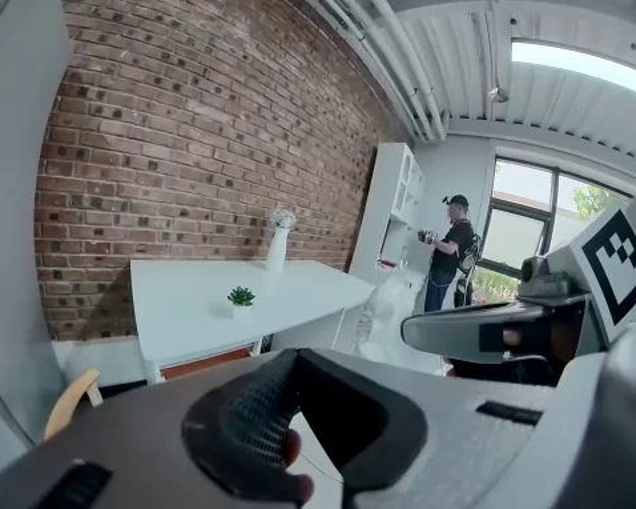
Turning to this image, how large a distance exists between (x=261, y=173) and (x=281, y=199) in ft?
0.70

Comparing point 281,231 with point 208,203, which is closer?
point 208,203

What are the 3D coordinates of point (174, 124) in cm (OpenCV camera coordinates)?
(-59.0, -55.5, 63.1)

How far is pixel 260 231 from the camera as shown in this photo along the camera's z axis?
1.15m

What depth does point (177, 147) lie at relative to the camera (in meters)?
0.68

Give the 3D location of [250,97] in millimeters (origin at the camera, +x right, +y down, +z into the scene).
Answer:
(-328, -815, 844)

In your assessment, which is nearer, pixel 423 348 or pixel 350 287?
pixel 423 348

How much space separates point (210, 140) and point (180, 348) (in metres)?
0.88

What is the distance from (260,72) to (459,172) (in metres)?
2.78

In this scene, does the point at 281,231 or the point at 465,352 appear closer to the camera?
the point at 465,352

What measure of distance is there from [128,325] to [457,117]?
402.8 cm

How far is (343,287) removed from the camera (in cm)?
111.9

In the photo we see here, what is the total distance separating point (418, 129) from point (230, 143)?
8.630 ft

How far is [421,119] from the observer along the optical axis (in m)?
2.05

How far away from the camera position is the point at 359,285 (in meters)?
1.22

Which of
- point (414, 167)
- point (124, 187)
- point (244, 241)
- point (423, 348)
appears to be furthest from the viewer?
point (414, 167)

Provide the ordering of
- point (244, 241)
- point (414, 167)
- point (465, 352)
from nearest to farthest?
1. point (465, 352)
2. point (244, 241)
3. point (414, 167)

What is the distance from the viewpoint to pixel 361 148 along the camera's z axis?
5.679 feet

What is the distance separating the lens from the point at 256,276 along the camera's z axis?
0.92 meters

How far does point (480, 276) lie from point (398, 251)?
1.20 metres

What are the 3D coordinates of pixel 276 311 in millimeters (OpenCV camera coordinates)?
(-137, 190, 646)

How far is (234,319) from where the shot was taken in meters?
0.52

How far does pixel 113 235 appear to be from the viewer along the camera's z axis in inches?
22.45
